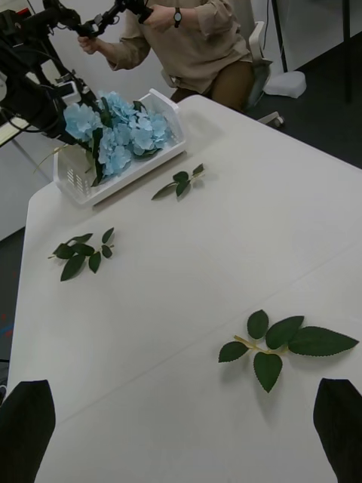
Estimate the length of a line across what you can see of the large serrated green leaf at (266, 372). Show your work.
Physical span ~ 2.6 cm
Endpoints: (255, 371), (279, 374)
Apparent span = sqrt((279 - 255)**2 + (374 - 371)**2) = 24 px
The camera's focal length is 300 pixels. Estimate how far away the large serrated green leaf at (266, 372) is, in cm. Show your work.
Depth = focal length * physical span / apparent span = 300 * 2.6 / 24 = 32.5 cm
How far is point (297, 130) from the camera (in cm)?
200.7
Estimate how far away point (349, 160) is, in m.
1.623
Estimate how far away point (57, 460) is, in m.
0.394
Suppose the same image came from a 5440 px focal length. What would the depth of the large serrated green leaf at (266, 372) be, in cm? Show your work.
Depth = focal length * physical span / apparent span = 5440 * 2.6 / 24 = 589.3 cm
